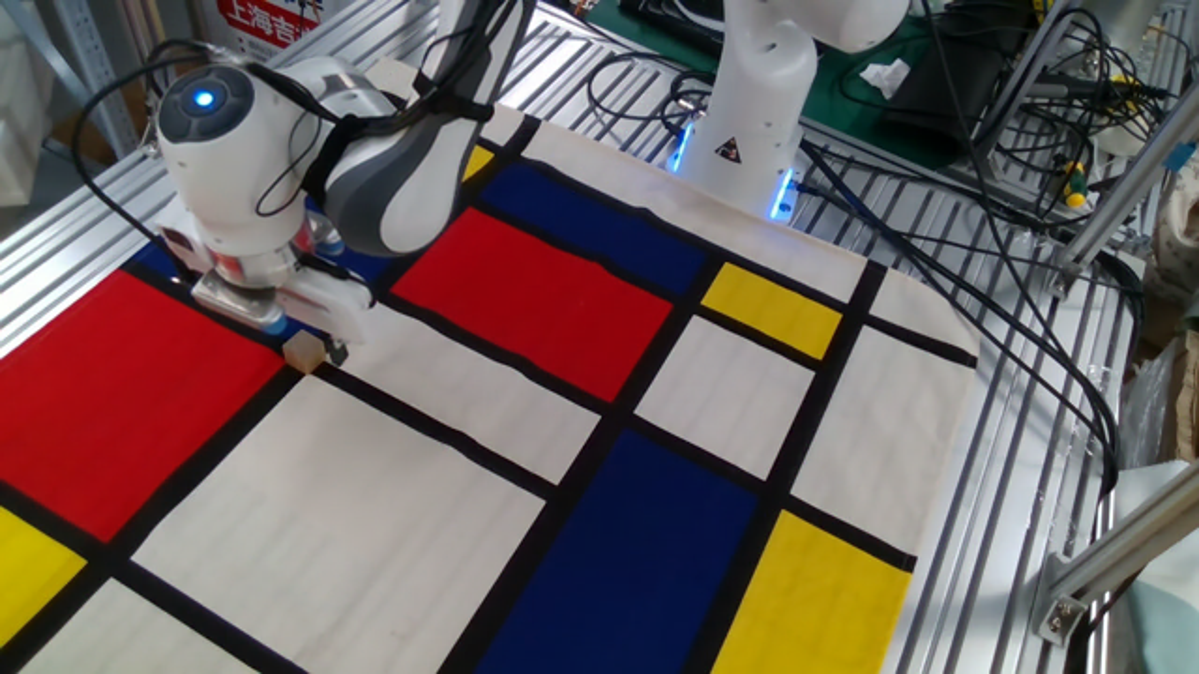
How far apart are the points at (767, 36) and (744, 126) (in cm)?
10.6
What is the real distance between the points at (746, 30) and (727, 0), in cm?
3.8
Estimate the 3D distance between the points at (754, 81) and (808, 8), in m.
0.13
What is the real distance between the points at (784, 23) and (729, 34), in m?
0.06
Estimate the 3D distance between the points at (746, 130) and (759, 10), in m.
0.14
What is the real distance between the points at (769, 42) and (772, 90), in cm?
5.3
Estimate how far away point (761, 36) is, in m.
0.95
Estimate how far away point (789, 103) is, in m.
0.98
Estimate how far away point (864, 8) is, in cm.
81.6
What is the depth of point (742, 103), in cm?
98.9
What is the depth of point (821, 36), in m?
0.86
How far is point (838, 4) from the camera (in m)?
0.82
